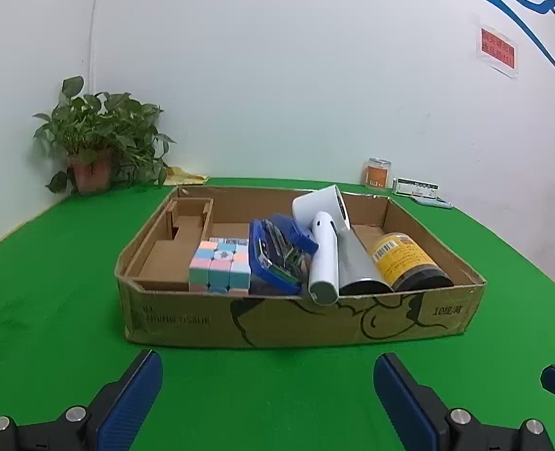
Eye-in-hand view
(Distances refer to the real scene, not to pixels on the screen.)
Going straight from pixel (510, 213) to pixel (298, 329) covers 141.2 cm.
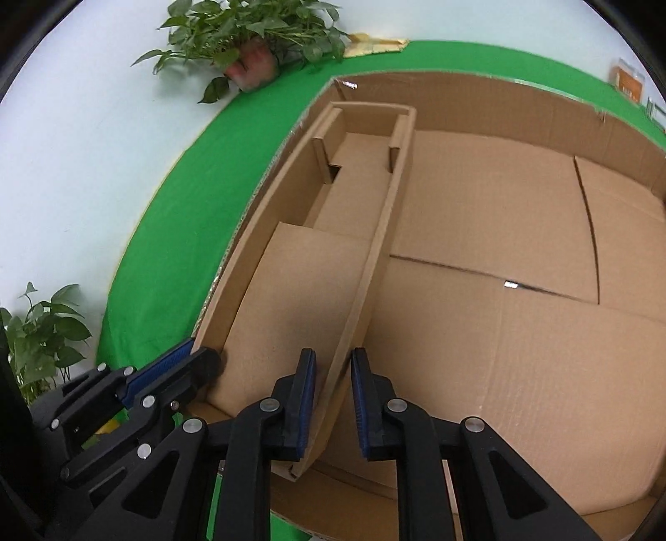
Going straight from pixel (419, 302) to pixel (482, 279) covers 6.1 cm.
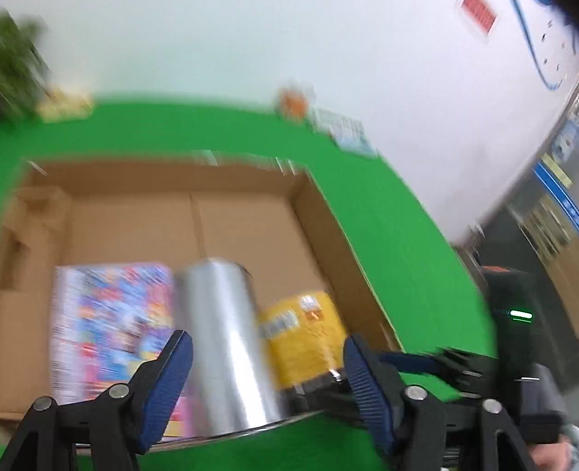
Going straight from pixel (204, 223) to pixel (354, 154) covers 53.9 cm.
